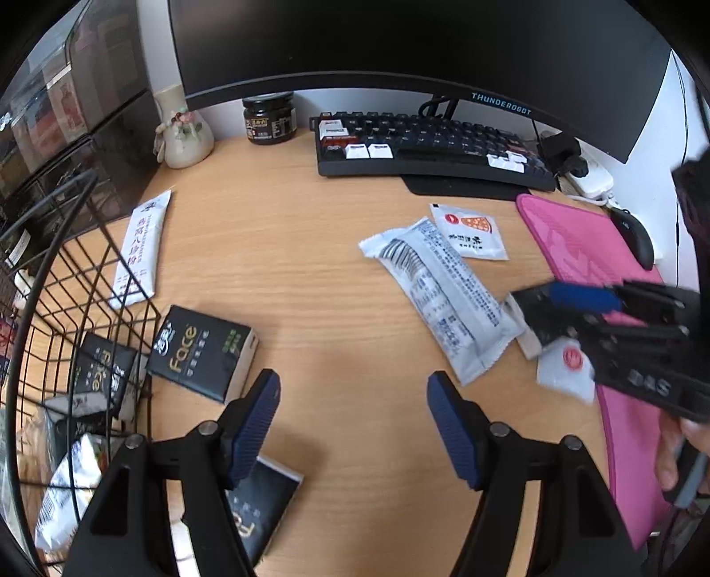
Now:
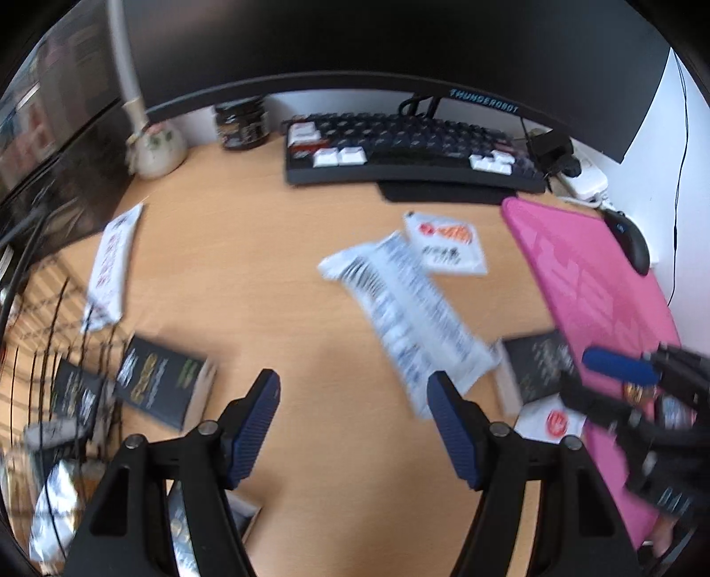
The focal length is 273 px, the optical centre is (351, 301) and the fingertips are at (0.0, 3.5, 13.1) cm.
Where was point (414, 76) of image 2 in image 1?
[432, 78]
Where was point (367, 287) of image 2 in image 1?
[405, 264]
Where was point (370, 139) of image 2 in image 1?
[395, 137]
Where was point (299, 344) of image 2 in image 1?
[340, 317]
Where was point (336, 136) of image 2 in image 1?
[363, 133]
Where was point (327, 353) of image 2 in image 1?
[367, 325]
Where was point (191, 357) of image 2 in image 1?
[236, 328]
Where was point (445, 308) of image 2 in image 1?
[476, 282]
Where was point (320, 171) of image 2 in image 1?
[350, 163]
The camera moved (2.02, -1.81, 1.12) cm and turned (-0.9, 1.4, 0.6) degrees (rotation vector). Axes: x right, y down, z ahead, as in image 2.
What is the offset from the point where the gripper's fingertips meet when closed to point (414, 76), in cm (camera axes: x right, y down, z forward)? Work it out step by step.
Same point in image 1: (432, 78)
Lens distortion: too large to triangulate
Estimated depth ≈ 14.7 cm
Right of the camera ≈ 4.6 cm
Down from the camera ≈ -16.7 cm
Offset = (right, down, depth) - fingertips = (4.6, -16.7, 14.7) - (0.0, 3.5, 13.1) = (4.6, -20.2, 1.6) cm
Between the fingers? no
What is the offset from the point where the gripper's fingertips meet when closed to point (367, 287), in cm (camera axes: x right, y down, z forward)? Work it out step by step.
Same point in image 1: (405, 264)
Lens distortion: small
Without the rotation = (405, 264) rotated by (0.9, -1.4, -0.6) degrees = (398, 259)
Shift in x = 398 - 367 = 31 px
Pixels from centre = 398 - 351 = 47 px
Depth = (focal length · move right - pixels from centre · move ahead) / shift = (273 · 2.02 - 47 · 1.12) / 31 = (551.46 - 52.64) / 31 = 498.82 / 31 = 16.1 cm
Right of the camera = (x - centre x) · depth / focal length = (367 - 351) · 16.1 / 273 = 0.9 cm
Down from the camera = (y - centre y) · depth / focal length = (287 - 301) · 16.1 / 273 = -0.8 cm
Offset = (right, down, depth) - fingertips = (0.9, -0.8, 16.1) - (0.0, 3.5, 13.1) = (0.9, -4.3, 3.0) cm
Between the fingers? no
